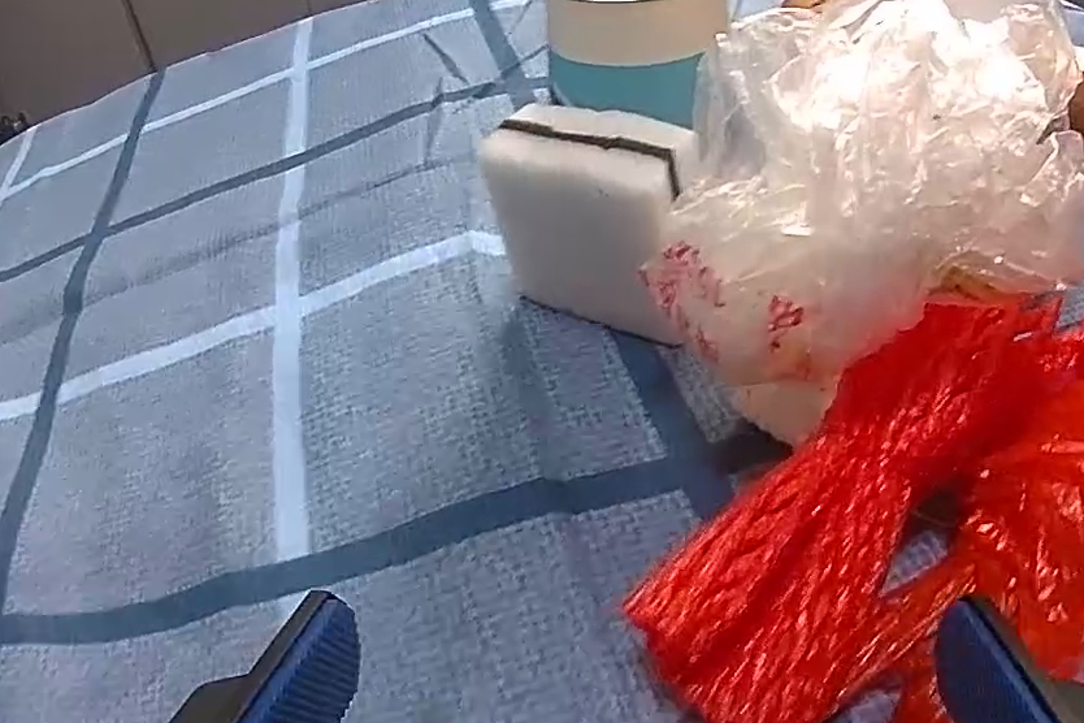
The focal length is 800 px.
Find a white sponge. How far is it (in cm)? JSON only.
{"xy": [581, 187], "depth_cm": 19.1}
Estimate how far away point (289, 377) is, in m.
0.224
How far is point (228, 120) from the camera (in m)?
0.353
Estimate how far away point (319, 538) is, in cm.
18.5
